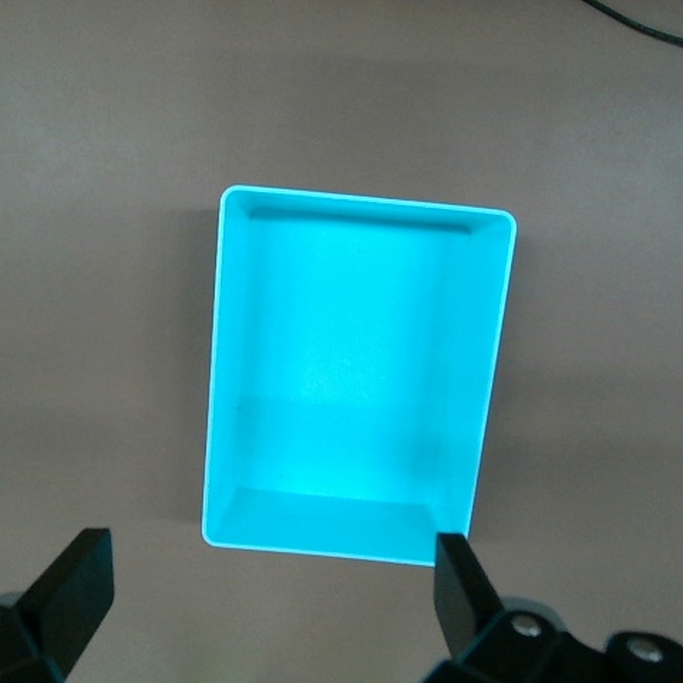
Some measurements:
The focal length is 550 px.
You're trying to reach the turquoise bin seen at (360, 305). Move left or right? Use a full sentence.
Answer:
To grasp the turquoise bin, the jaws have to slide right.
How far is it, along the gripper's heading, from the fingertips to the turquoise bin? Use a full sentence.
Answer:
The forward distance from the fingertips along the gripper's pointing direction to the turquoise bin is 0.397 m.
As the gripper's camera sees it, which way, up or down, to aim at the turquoise bin? Use a full sentence.
Answer:
For the jaws to point directly at the turquoise bin, the camera frame direction is up.
